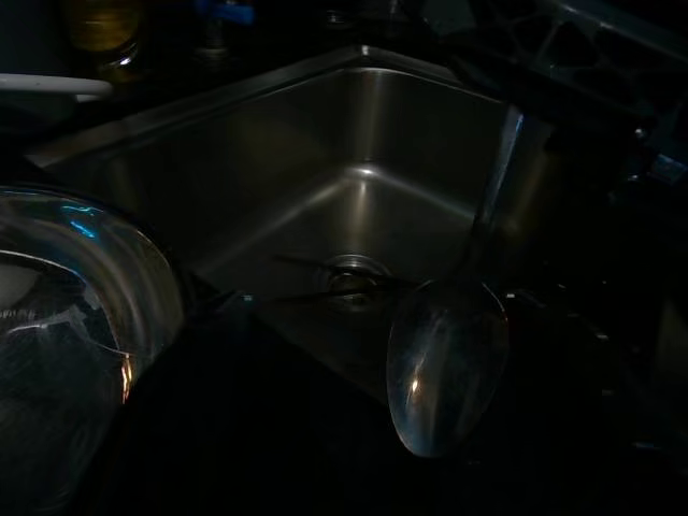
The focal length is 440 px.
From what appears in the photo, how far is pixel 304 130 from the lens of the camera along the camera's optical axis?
590 mm

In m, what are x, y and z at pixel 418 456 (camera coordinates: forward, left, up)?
(0.119, -0.020, -0.055)

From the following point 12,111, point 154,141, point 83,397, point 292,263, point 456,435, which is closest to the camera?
point 456,435

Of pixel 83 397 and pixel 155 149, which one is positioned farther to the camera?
pixel 155 149

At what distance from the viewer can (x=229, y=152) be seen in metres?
0.505

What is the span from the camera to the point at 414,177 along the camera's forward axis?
26.80 inches

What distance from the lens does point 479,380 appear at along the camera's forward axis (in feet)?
0.363

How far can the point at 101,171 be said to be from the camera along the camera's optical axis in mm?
370

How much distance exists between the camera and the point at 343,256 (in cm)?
59.7

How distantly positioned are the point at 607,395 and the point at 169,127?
45.0 cm

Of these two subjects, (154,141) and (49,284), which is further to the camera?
(154,141)

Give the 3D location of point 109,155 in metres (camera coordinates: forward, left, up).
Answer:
(0.380, 0.209, 0.088)

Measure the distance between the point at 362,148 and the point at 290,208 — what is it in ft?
0.484

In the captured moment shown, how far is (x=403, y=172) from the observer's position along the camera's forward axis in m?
0.684

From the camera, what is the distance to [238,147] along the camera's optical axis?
1.682 ft

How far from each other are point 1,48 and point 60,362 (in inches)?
10.72

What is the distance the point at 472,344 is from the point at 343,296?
1.369 ft

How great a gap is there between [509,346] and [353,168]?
59.7 cm

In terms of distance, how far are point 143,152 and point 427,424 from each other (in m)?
0.391

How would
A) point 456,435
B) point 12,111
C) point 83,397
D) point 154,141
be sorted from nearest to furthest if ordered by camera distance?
point 456,435, point 83,397, point 12,111, point 154,141

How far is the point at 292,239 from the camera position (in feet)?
1.976

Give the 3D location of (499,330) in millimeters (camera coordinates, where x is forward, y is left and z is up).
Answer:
(109, -38, -19)

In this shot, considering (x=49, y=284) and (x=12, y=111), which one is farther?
(x=12, y=111)
